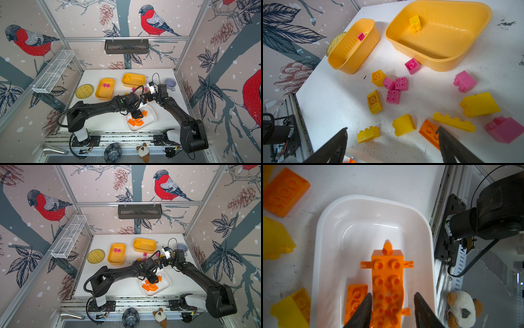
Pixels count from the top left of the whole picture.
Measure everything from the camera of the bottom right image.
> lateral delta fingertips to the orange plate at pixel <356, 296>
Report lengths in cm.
5.8 cm left, more or less.
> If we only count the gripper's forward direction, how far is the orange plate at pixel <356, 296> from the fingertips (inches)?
Approximately 1.5 in.
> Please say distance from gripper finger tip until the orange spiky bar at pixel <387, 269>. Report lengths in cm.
Looks like 3.2 cm.
